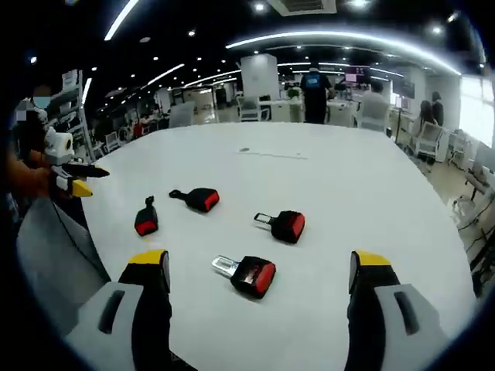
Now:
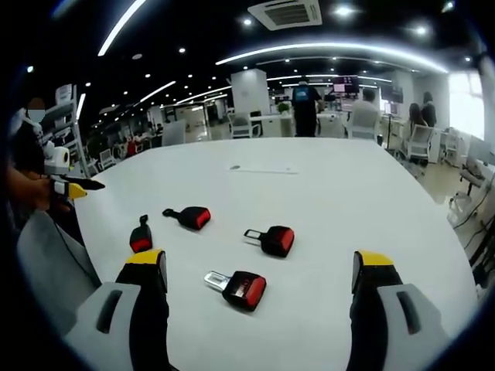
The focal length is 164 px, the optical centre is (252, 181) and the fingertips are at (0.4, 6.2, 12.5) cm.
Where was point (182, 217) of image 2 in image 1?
[190, 199]
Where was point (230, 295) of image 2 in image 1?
[239, 282]
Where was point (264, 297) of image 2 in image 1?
[273, 284]
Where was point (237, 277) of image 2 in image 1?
[247, 263]
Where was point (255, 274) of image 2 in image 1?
[265, 260]
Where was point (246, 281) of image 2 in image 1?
[256, 267]
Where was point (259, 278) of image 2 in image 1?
[269, 264]
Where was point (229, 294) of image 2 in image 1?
[237, 281]
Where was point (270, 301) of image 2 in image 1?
[279, 289]
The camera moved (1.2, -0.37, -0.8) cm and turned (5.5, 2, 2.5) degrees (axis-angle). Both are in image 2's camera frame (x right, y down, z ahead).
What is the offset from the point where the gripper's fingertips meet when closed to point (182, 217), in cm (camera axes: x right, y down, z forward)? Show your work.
In image 1: (190, 199)
Lens distortion: small
Without the rotation = (190, 199) rotated by (-5.5, -2, -2.5) degrees = (184, 218)
Disparity in x = 184 - 182 = 2 px, too small to triangulate
Depth by eye ≈ 34.0 cm
Right of the camera ≈ -15.8 cm
Down from the camera ≈ 8.1 cm
From the fingertips = (right, down, depth) - fingertips = (-15.8, 8.1, 34.0) - (0.4, 6.2, 12.5) = (-16.2, 1.9, 21.5) cm
Between the fingers? no
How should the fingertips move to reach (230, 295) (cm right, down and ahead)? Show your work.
In image 1: (239, 282)
Lens distortion: too large to triangulate
Depth by eye ≈ 16.7 cm
Right of the camera ≈ -2.8 cm
Down from the camera ≈ 14.3 cm
From the fingertips = (right, down, depth) - fingertips = (-2.8, 14.3, 16.7) - (0.4, 6.2, 12.5) = (-3.2, 8.1, 4.2) cm
Between the fingers? no
